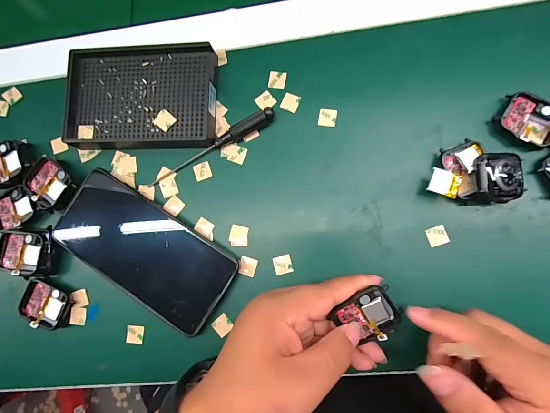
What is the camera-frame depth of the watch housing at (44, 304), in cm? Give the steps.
Opposite edges: (18, 305), (70, 305)
Actual span parallel to the image plane ≈ 4.8 cm
Apparent span = 70 - 18 = 52 px
Focal length ≈ 310 px
Depth = focal length × actual span / apparent span = 310 × 4.8 / 52 = 28.6 cm
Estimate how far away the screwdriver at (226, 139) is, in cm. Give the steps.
Opposite edges: (148, 186), (274, 116)
Actual span parallel to the image plane ≈ 13.0 cm
Apparent span = √((274 - 148)² + (186 - 116)²) = 144 px
Depth = focal length × actual span / apparent span = 310 × 13.0 / 144 = 28.0 cm
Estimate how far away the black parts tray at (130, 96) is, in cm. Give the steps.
Opposite edges: (66, 96), (216, 96)
Actual span parallel to the image plane ≈ 14.1 cm
Apparent span = 216 - 66 = 150 px
Depth = focal length × actual span / apparent span = 310 × 14.1 / 150 = 29.1 cm
